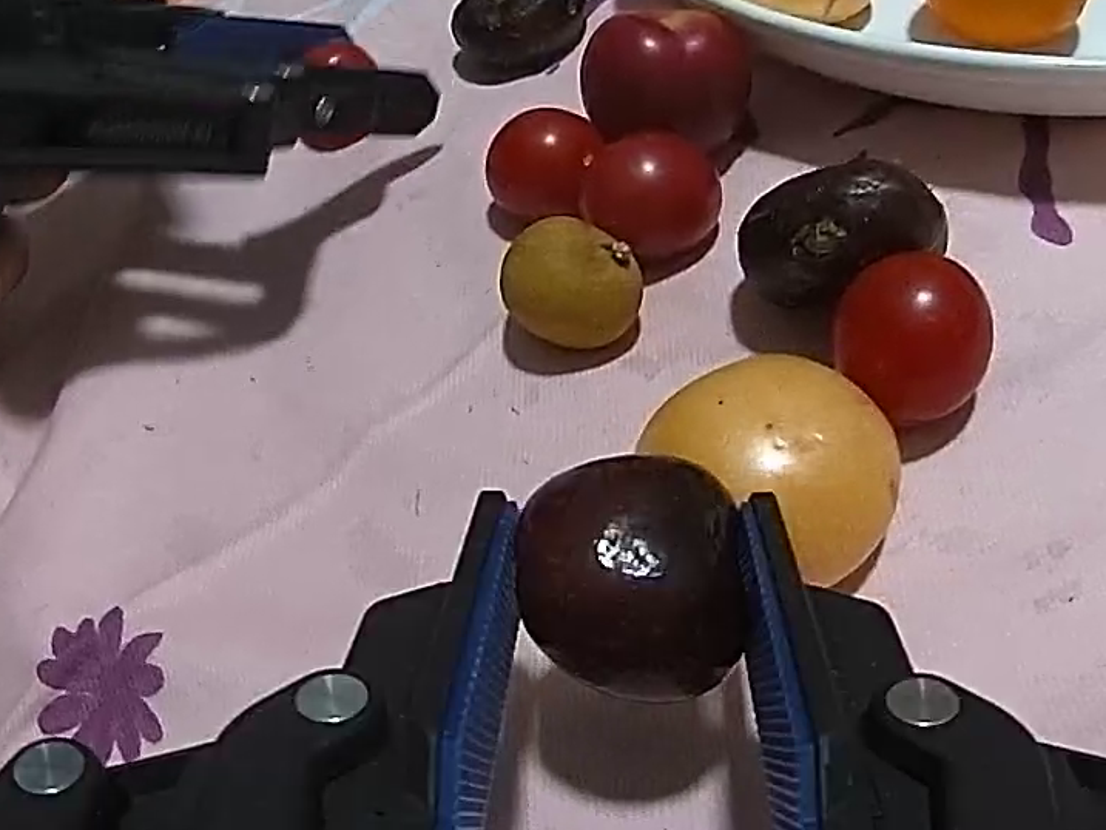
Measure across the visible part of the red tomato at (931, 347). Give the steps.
Physical size ≈ 2.9 cm
Edge pixels: (856, 277), (975, 389)
Size in pixels = √((975 - 856)² + (389 - 277)²) = 163 px
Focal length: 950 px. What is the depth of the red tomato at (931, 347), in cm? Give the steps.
Depth = focal length · physical size / size in pixels = 950 · 2.9 / 163 = 16.9 cm
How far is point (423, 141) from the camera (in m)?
0.270
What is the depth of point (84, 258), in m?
0.258
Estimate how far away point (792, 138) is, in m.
0.237
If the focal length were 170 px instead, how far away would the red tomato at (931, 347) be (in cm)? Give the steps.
Depth = focal length · physical size / size in pixels = 170 · 2.9 / 163 = 3.0 cm
